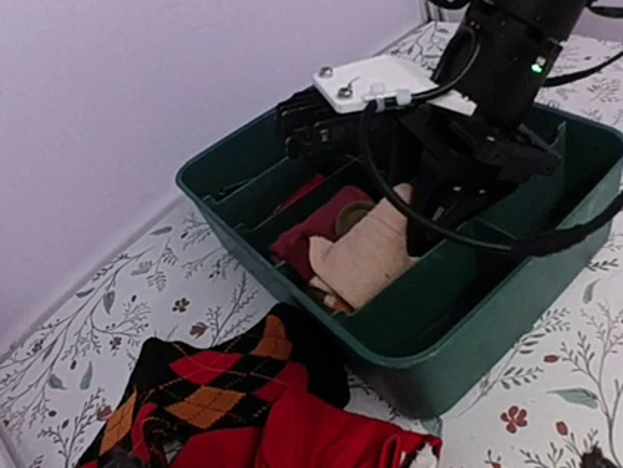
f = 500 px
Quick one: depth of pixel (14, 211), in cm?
Estimated at 46.7 centimeters.
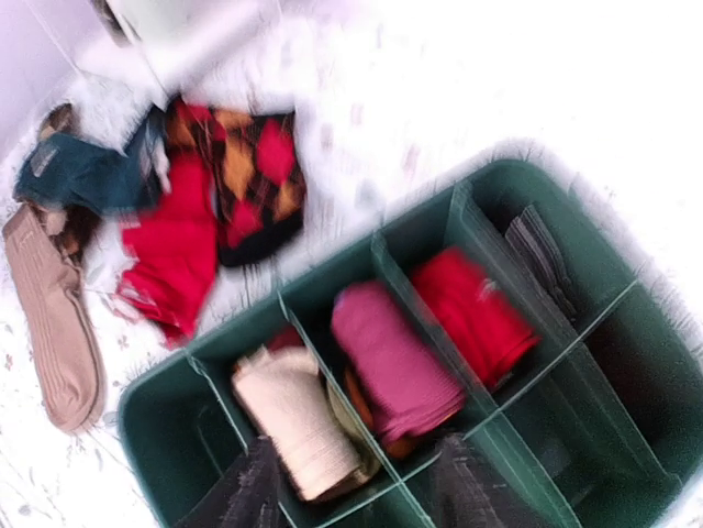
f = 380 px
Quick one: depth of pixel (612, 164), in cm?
Estimated at 30.6 centimeters.
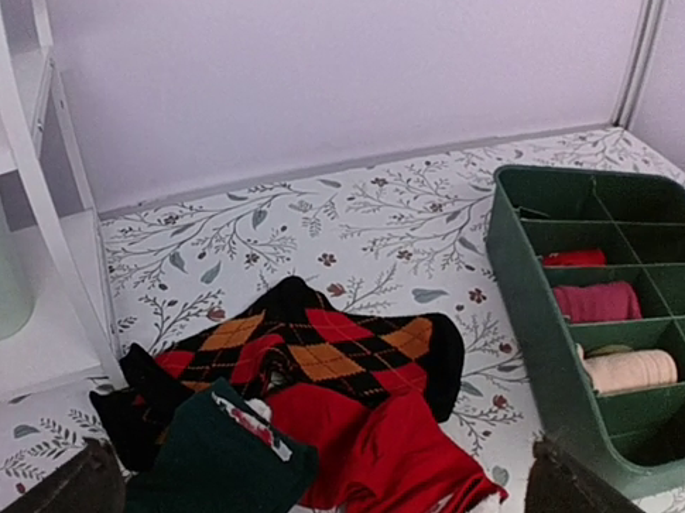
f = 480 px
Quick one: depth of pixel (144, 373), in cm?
Estimated at 30.9 centimeters.
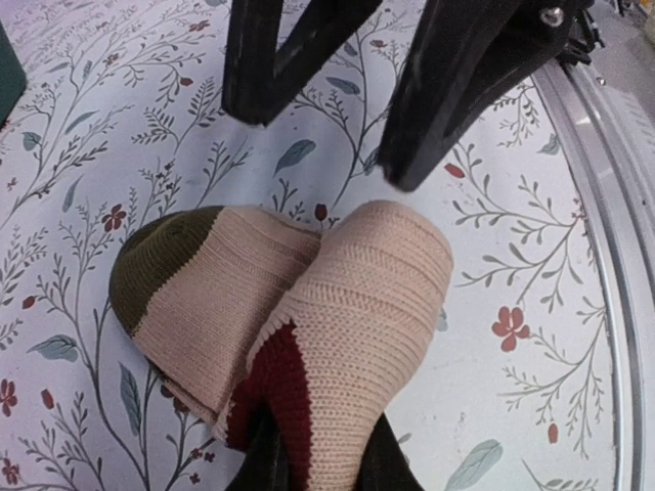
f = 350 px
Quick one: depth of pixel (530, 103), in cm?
Estimated at 19.2 centimeters.
